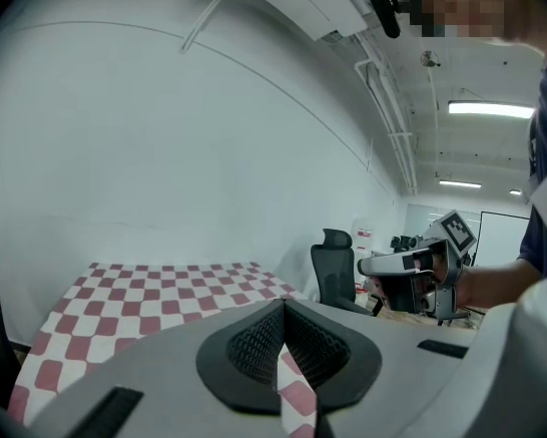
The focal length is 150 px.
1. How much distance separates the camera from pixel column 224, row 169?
87.2 centimetres
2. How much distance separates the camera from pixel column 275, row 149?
106.3 centimetres
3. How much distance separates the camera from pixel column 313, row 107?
124.2 centimetres
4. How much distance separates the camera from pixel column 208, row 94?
72.6 centimetres
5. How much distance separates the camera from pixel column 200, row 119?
73.5 centimetres
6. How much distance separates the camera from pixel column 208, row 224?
85.5 centimetres
